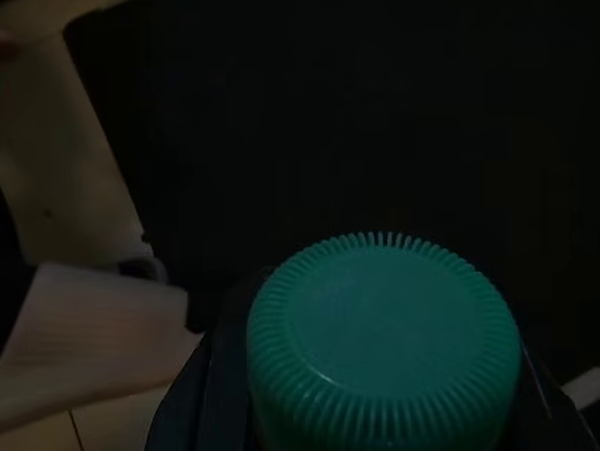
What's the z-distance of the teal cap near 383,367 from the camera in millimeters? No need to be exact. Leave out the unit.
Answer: 62
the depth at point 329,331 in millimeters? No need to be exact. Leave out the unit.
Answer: 66
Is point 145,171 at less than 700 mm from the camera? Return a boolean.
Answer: false
